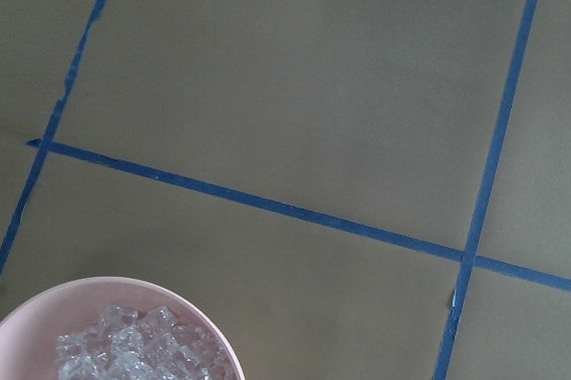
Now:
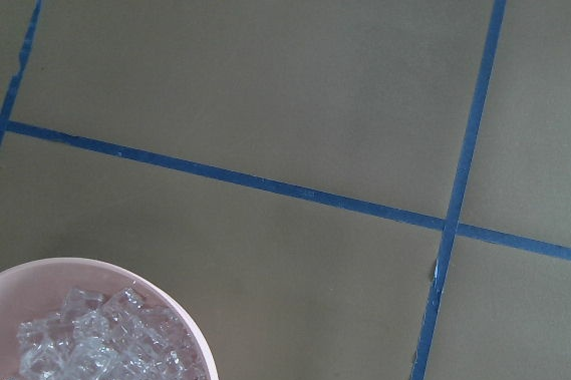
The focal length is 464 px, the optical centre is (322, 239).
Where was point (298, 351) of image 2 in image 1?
[320, 372]
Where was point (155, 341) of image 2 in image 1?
[186, 358]
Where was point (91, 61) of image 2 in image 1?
[133, 89]
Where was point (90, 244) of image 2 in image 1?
[125, 261]
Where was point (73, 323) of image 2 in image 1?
[110, 337]
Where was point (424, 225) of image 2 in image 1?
[444, 255]
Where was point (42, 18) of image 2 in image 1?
[88, 47]
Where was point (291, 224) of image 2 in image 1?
[317, 250]
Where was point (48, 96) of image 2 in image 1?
[91, 120]
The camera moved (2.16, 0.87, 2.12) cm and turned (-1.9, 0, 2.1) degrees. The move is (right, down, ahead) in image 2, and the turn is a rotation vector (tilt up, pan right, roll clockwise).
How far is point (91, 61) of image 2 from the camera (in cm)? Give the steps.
Match in image 1: (133, 89)
Lens distortion: small
Without the rotation = (133, 89) rotated by (1.9, 0, -2.1) degrees = (125, 79)
Disparity in x = 125 − 91 = 34 px
Pixels from centre = 125 − 322 = -197 px
Depth = (focal length × move right − pixels from centre × move ahead) ÷ disparity = (464 × 2.16 − (-197) × 2.12) ÷ 34 = (1002.24 − (-417.64)) ÷ 34 = 1419.88 ÷ 34 = 41.8 cm
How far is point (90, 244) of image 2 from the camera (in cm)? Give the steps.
Match in image 1: (125, 261)
Lens distortion: small
Without the rotation = (125, 261) rotated by (1.9, 0, -2.1) degrees = (126, 253)
Disparity in x = 126 − 90 = 36 px
Pixels from centre = 126 − 322 = -196 px
Depth = (focal length × move right − pixels from centre × move ahead) ÷ disparity = (464 × 2.16 − (-196) × 2.12) ÷ 36 = (1002.24 − (-415.52)) ÷ 36 = 1417.76 ÷ 36 = 39.4 cm
